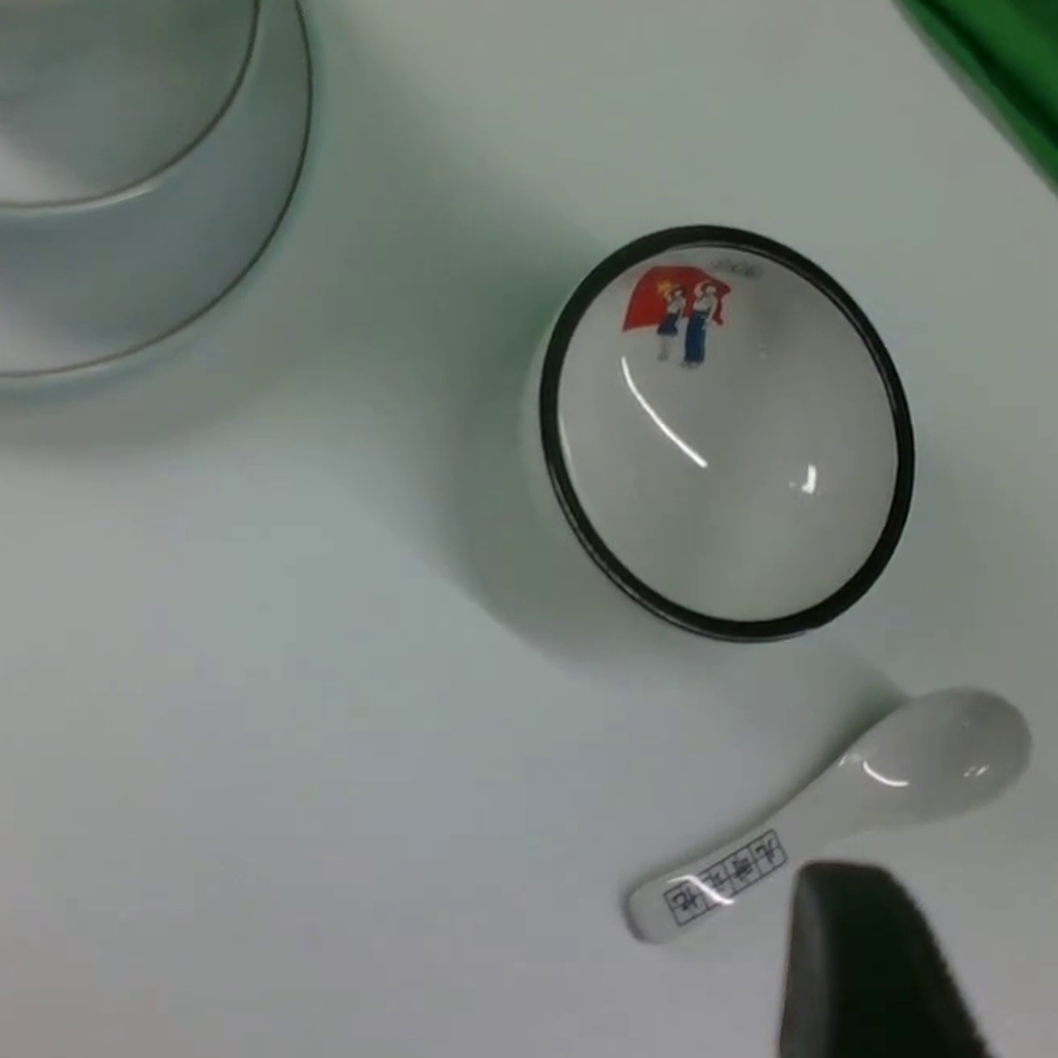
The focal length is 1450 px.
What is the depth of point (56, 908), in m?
0.37
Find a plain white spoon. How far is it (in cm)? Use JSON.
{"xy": [927, 767], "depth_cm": 46.4}
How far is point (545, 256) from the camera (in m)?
0.45
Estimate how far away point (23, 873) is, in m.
0.36
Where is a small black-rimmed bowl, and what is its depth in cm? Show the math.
Location: (721, 442)
Endpoints: (596, 267), (855, 600)
Size in the image = √((855 − 596)² + (600 − 267)²) = 422 px
Actual size ≈ 11.5 cm
Depth = focal length × actual size ÷ size in the image = 1450 × 11.5 ÷ 422 = 39.5 cm
